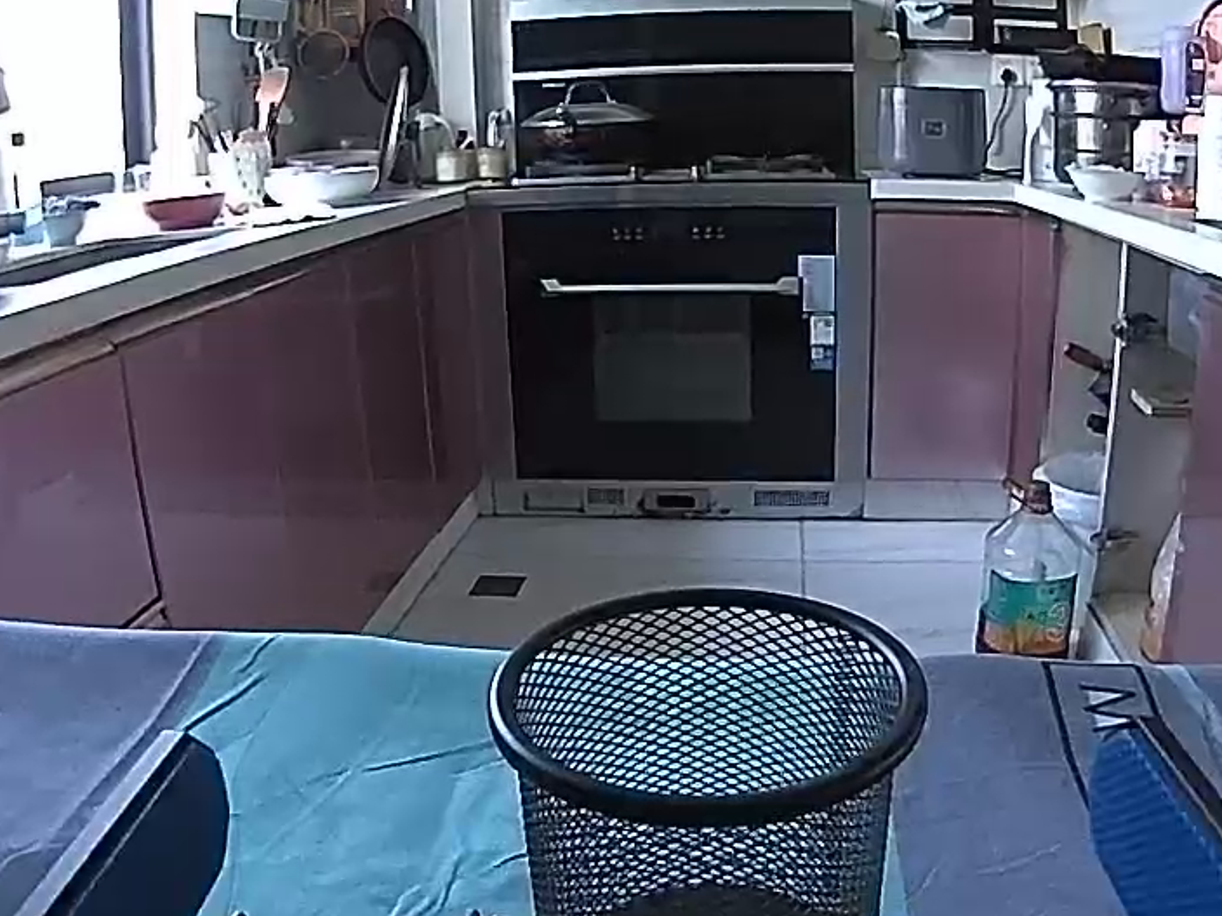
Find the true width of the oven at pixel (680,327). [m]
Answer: around 0.85 m
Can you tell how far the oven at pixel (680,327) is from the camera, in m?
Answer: around 2.48 m
